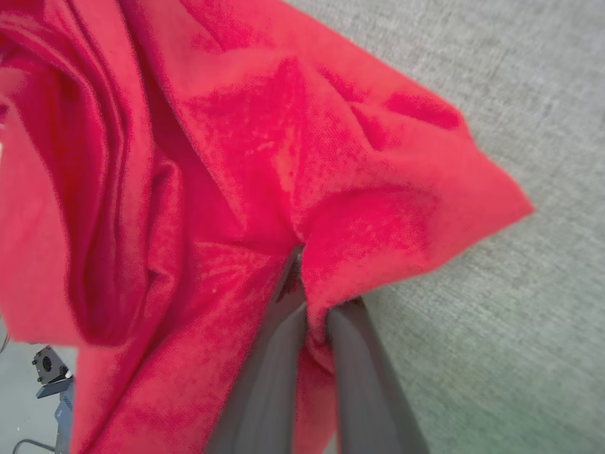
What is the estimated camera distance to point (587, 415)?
7.5 cm

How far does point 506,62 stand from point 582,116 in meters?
0.022

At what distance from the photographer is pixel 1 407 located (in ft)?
2.840

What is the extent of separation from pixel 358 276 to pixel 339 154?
3.3 centimetres

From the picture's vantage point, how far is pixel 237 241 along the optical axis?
10.5 centimetres

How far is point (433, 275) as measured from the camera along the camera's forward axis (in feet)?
0.285

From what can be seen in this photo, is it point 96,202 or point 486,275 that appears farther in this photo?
point 96,202

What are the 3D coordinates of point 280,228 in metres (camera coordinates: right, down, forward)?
(-0.008, 0.001, 0.101)

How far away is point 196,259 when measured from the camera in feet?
0.351

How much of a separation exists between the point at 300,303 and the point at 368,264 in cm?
2.0

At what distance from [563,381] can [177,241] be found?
0.118 m

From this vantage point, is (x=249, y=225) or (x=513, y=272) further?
(x=249, y=225)

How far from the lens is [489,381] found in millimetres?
83

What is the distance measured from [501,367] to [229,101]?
10.8 centimetres

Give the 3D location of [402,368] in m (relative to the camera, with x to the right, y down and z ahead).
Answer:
(0.030, 0.042, 0.092)

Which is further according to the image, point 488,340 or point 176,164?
point 176,164

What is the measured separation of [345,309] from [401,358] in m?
0.029

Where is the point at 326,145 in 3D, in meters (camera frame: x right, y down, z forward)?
(0.006, -0.022, 0.084)

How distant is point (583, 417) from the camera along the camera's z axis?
2.97 inches

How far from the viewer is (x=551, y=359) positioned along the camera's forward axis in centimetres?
7.7

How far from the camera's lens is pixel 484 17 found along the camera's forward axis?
79mm
